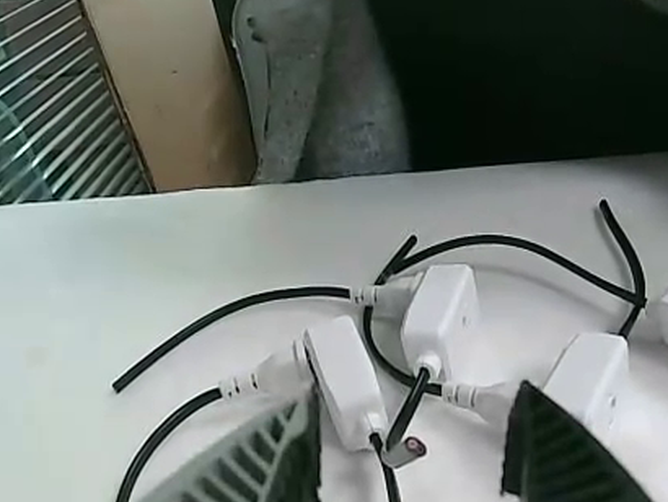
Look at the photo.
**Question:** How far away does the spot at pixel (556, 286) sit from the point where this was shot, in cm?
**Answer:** 29 centimetres.

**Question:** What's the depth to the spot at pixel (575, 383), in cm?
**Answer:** 23 centimetres.

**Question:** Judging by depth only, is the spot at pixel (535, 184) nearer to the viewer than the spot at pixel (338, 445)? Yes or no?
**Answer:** No.

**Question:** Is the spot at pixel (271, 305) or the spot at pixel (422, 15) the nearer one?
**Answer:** The spot at pixel (271, 305).

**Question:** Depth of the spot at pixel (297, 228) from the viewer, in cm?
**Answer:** 35 centimetres.

